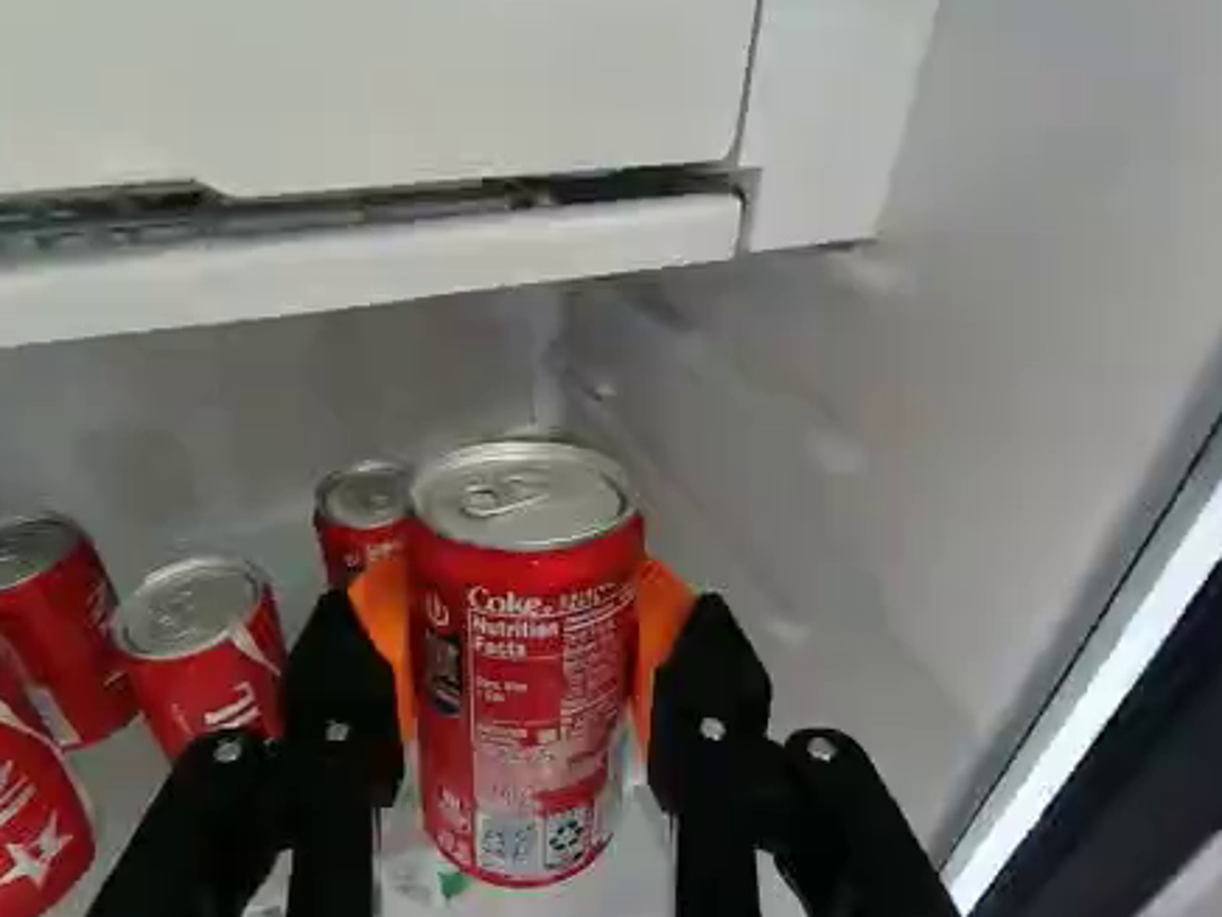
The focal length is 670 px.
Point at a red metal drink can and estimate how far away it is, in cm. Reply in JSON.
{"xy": [525, 525], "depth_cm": 14.3}
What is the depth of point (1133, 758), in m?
0.169
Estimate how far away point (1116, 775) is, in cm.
17.3
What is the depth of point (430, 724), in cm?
16.2
